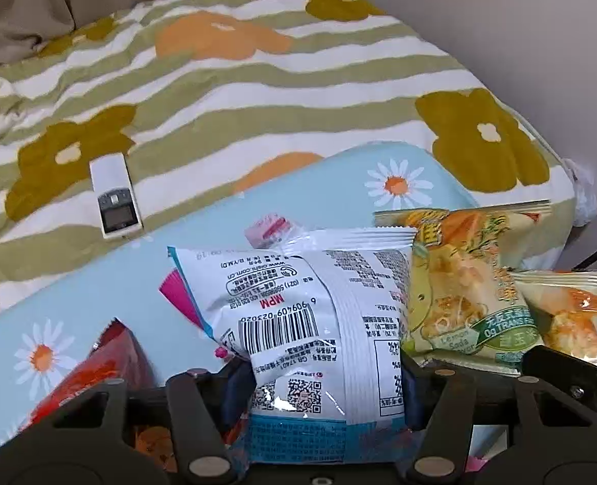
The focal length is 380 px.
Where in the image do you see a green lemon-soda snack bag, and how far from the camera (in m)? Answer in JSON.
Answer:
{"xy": [458, 285], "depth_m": 0.166}

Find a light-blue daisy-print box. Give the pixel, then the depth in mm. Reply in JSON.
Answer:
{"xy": [71, 316], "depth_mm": 216}

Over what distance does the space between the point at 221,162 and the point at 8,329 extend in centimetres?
34.9

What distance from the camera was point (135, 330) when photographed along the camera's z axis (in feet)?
0.699

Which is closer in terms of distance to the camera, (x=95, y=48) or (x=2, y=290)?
(x=2, y=290)

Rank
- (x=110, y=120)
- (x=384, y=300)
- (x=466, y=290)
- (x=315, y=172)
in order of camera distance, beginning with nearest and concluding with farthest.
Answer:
(x=384, y=300), (x=466, y=290), (x=315, y=172), (x=110, y=120)

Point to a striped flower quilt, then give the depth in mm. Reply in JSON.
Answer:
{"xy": [224, 96], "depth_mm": 553}

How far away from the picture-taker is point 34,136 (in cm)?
58.0

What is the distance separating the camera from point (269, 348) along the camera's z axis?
0.394 ft

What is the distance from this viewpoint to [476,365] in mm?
152

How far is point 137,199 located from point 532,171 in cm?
63.3

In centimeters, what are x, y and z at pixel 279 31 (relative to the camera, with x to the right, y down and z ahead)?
(-4.8, -46.8, 75.2)

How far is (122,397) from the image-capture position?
3.26 inches

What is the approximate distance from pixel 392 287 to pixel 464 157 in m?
0.508

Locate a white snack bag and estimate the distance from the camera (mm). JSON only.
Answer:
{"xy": [306, 305], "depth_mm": 125}

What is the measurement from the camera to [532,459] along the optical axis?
5.2cm

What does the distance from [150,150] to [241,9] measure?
50.5cm

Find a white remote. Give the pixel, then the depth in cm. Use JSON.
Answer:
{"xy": [114, 198], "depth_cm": 48.4}

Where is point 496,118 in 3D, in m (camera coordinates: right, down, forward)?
(0.366, -0.240, 0.622)

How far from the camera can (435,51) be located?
74.8 centimetres

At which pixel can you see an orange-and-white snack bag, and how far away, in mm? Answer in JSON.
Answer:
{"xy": [581, 321], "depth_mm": 143}

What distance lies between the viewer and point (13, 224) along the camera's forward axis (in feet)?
1.535

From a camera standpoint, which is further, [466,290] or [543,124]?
[543,124]
